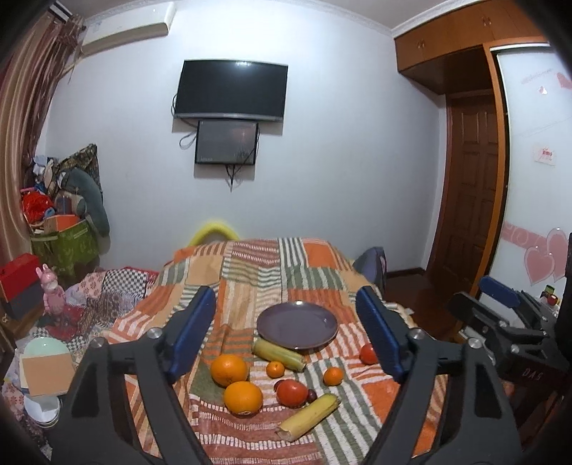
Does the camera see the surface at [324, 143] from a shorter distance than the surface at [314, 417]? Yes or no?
no
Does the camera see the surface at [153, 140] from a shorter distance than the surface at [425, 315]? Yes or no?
yes
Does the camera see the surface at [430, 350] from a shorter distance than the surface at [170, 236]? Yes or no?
yes
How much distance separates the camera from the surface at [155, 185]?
1.29 m
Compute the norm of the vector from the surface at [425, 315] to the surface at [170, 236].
2.06 m
